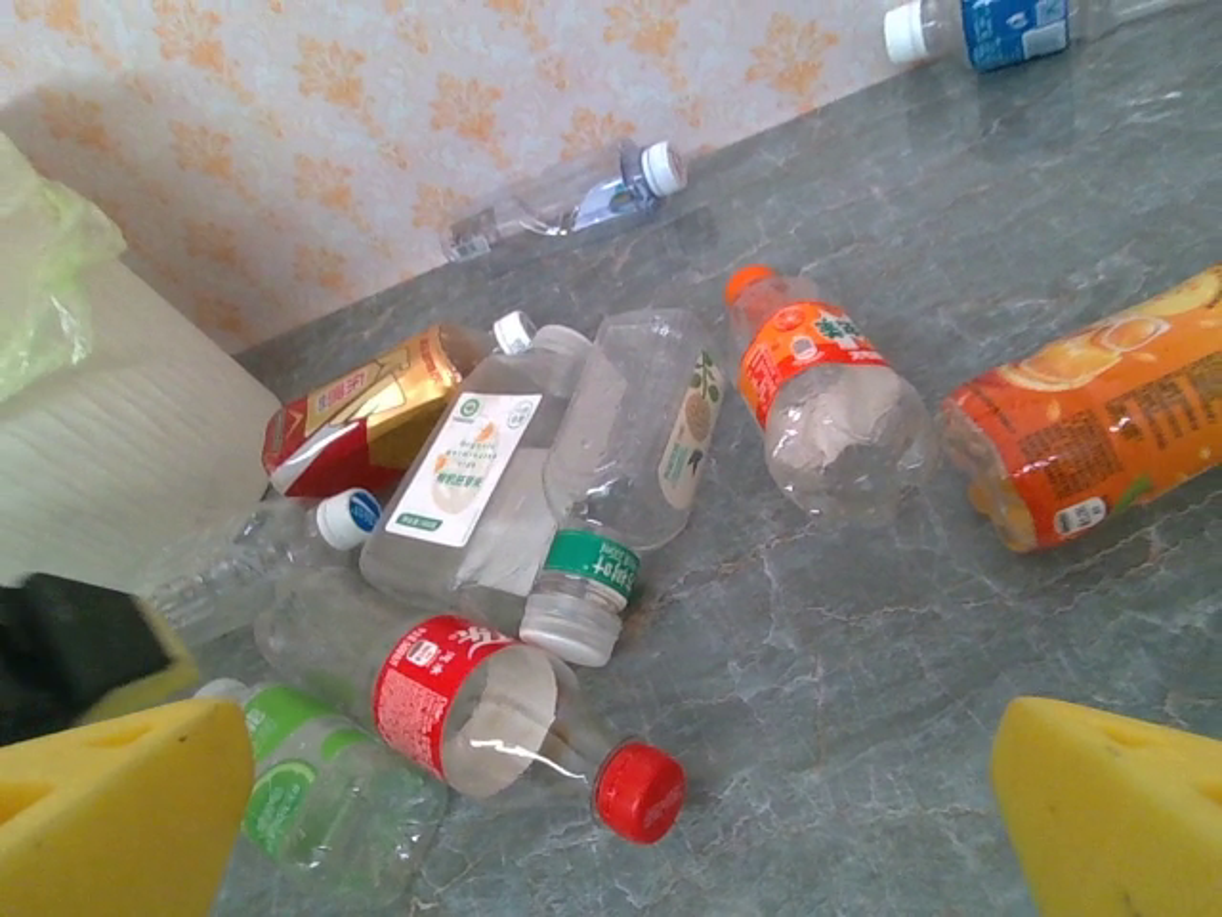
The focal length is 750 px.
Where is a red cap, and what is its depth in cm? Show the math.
Position in the image: (642, 784)
Edges: (620, 833), (661, 751)
Span in pixels = sqrt((661 - 620)^2 + (833 - 751)^2) = 92 px
Actual span ≈ 2.9 cm
Distance = focal length * actual span / span in pixels = 750 * 2.9 / 92 = 23.6 cm
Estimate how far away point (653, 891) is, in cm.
26.7
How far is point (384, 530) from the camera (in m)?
0.37
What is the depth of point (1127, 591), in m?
0.25
